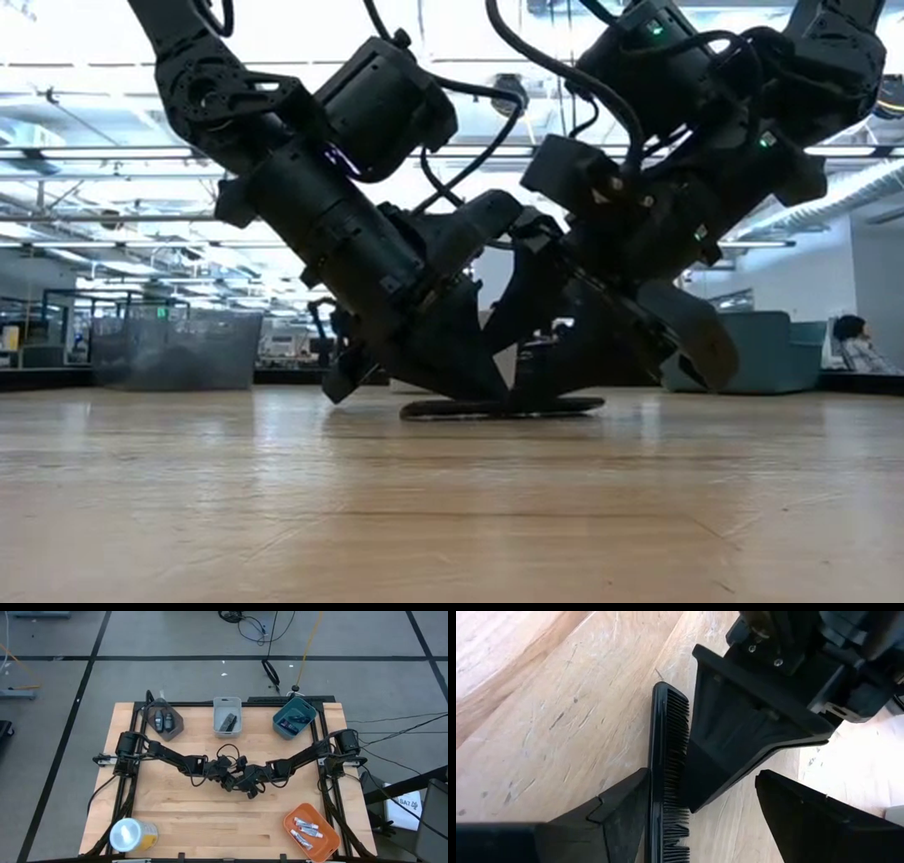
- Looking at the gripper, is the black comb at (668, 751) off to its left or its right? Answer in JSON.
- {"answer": "left"}
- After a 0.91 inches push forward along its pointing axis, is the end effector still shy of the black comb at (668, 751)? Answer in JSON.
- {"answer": false}
